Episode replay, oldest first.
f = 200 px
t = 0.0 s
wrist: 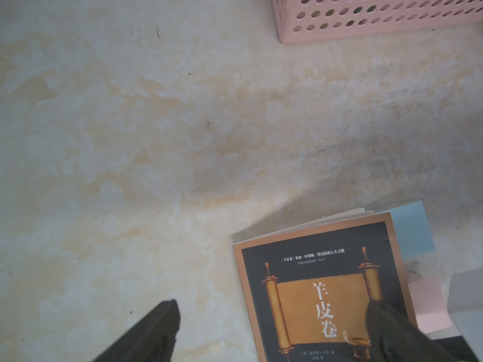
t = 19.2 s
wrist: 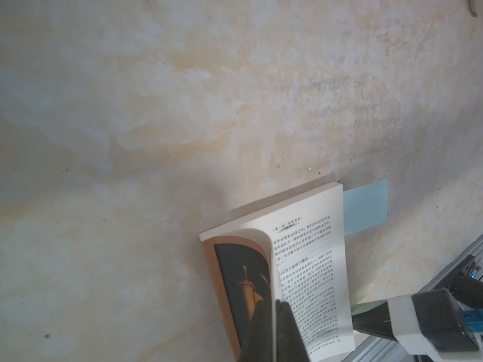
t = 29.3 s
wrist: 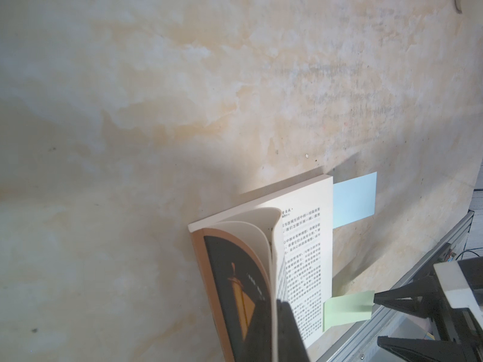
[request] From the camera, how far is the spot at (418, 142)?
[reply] 291 millimeters.
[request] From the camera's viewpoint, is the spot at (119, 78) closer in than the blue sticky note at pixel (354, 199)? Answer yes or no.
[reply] Yes.
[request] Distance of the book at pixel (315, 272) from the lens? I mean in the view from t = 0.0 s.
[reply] 167 millimeters.
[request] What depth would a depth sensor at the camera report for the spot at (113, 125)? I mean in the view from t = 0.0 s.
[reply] 228 millimeters.
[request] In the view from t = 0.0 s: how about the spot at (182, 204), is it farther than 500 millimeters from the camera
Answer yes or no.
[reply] No.
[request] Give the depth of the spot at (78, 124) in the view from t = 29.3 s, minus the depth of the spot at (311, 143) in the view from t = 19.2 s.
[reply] -70 millimeters.
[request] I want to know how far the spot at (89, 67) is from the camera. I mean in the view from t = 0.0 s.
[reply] 234 millimeters.
